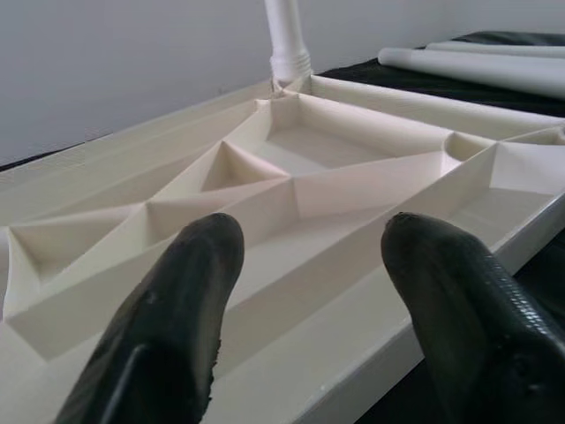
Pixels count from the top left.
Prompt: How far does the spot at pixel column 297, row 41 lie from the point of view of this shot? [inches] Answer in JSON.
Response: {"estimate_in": 15.1}

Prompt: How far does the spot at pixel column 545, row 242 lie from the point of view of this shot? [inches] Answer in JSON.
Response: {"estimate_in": 7.9}

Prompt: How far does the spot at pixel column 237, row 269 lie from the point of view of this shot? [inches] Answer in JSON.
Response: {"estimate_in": 3.5}

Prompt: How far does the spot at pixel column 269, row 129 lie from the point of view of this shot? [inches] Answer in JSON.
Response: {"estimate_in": 14.7}

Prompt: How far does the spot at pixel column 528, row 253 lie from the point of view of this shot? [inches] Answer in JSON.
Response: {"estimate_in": 7.5}

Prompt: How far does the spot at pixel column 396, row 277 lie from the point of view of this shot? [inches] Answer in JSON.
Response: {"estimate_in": 3.7}

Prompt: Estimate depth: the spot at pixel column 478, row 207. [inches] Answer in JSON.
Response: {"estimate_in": 8.7}

